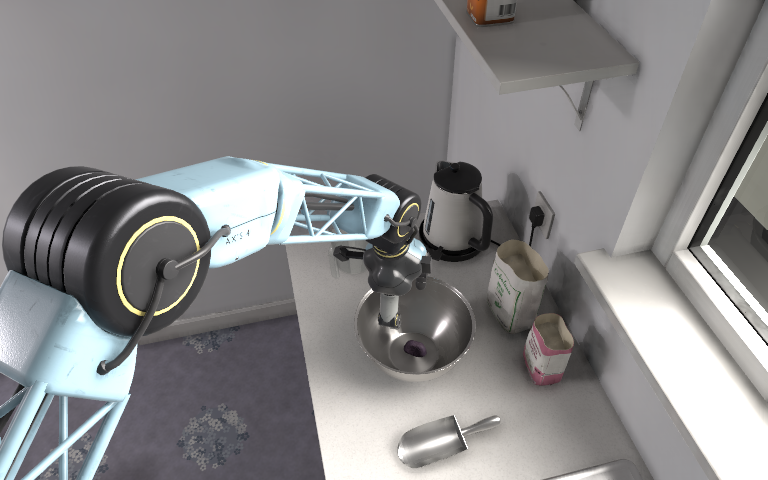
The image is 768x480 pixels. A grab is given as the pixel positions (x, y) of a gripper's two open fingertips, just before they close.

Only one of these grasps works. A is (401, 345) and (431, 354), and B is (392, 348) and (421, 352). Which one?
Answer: A

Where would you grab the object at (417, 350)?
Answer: [[396, 350], [434, 354]]

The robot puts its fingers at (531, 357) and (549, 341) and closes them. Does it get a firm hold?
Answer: Yes

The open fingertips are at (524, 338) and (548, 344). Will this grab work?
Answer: Yes

